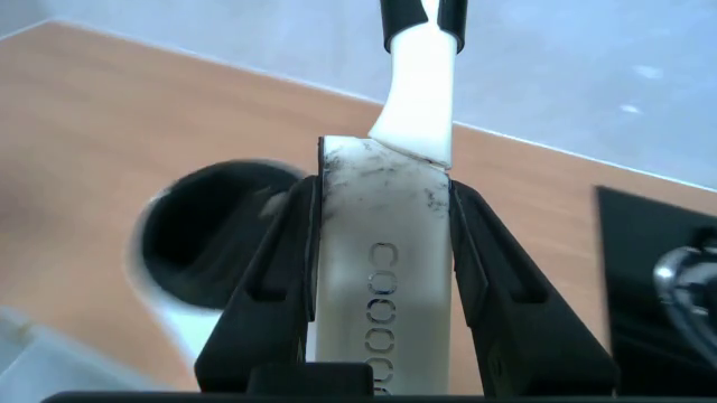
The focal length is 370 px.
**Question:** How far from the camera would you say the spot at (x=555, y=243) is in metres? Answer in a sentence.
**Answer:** It's roughly 0.561m from the lens.

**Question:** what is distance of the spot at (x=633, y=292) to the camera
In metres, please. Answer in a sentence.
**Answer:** The spot at (x=633, y=292) sits about 0.500m away.

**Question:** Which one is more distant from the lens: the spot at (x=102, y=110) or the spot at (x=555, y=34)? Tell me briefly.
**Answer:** The spot at (x=102, y=110).

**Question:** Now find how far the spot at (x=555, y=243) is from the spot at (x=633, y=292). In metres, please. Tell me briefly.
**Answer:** roughly 0.115m

